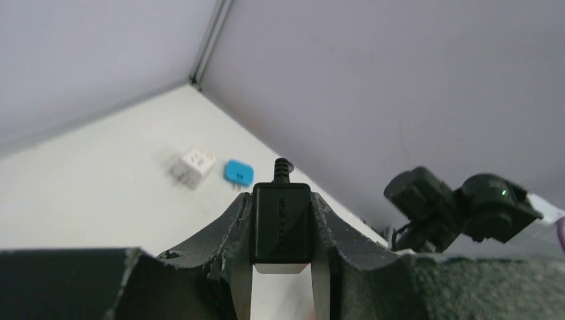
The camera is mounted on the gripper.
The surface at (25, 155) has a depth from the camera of 0.46 meters.
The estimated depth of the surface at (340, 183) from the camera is 0.83 meters.
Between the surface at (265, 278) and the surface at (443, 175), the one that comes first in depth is the surface at (265, 278).
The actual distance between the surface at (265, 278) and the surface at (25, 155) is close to 0.45 meters.
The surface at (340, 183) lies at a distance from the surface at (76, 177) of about 0.61 meters.
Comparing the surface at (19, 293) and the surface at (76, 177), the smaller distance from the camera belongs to the surface at (19, 293).
